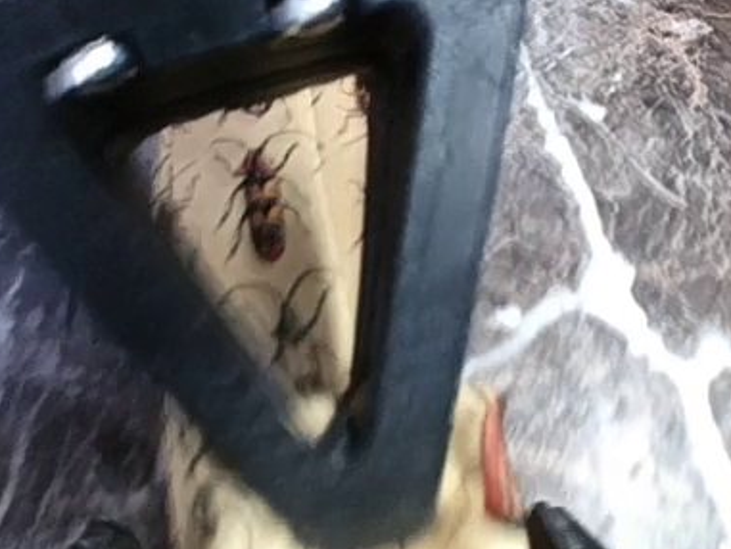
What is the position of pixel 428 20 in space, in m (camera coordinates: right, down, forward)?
(0.006, -0.023, 0.058)

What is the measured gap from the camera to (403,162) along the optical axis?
0.211ft

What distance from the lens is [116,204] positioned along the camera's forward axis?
60mm

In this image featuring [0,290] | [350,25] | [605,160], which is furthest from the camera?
[605,160]

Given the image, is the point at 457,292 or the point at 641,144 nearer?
the point at 457,292

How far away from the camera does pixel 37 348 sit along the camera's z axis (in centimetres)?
12.7

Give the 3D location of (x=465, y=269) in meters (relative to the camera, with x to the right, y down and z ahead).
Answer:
(0.010, 0.000, 0.069)

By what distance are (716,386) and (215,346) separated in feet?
0.334

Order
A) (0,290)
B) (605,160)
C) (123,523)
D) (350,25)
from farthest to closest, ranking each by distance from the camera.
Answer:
(605,160) > (0,290) > (123,523) > (350,25)

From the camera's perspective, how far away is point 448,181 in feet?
0.212

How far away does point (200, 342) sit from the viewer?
0.219 ft

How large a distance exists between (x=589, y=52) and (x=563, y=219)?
0.068 metres

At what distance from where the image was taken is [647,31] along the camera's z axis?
18.8 cm

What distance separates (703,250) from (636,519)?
0.065 meters

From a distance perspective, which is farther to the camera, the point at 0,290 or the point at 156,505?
the point at 0,290

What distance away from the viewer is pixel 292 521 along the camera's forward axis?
0.245ft

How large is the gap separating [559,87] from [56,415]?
0.149m

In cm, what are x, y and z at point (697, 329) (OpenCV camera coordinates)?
(7.0, 1.3, 12.7)

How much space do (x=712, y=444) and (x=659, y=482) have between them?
0.014 metres

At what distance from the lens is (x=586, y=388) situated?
12.1 centimetres

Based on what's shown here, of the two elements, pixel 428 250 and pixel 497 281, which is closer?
pixel 428 250

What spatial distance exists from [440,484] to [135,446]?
63 millimetres

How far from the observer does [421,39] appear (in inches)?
2.32
